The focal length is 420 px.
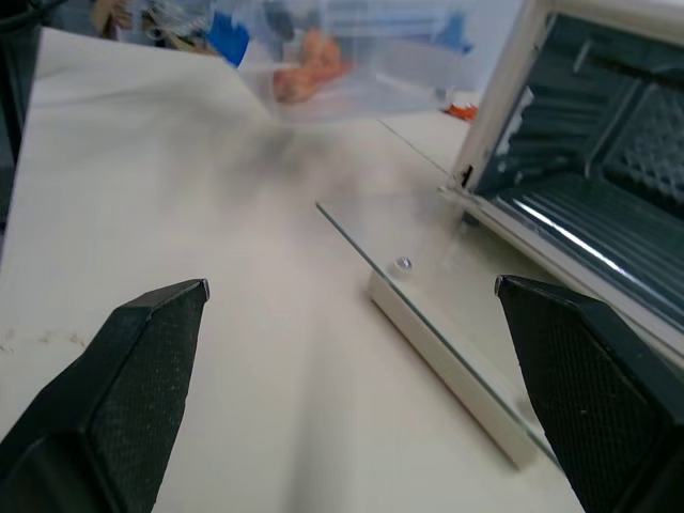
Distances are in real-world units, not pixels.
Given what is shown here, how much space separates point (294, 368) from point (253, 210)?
14.7 cm

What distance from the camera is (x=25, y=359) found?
0.574 ft

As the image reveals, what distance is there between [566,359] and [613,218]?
1.175 feet

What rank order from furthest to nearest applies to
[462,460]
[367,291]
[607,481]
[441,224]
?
[441,224], [367,291], [462,460], [607,481]

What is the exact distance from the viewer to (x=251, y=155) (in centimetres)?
39.2

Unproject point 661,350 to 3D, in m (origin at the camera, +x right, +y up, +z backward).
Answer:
(0.183, -0.053, -0.236)

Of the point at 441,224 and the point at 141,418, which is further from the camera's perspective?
the point at 441,224

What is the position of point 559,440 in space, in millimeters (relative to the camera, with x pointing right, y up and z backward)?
(41, -34, -76)

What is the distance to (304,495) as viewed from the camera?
0.157 meters

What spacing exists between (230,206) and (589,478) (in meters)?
0.282

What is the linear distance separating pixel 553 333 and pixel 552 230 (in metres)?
0.274

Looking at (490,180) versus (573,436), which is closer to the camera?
(573,436)

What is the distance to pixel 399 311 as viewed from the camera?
0.239 metres

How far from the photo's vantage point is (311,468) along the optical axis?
0.167m

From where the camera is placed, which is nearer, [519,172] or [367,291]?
[367,291]

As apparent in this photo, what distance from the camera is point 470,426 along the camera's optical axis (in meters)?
0.197

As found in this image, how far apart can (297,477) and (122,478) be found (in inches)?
4.58

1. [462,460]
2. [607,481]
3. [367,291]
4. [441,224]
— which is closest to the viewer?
[607,481]

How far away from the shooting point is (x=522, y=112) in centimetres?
32.1

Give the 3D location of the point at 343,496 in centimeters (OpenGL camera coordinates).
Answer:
(0.3, -9.2, -16.0)

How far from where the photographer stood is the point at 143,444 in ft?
0.218

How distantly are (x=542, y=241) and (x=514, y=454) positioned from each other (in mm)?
168

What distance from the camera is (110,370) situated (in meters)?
0.061
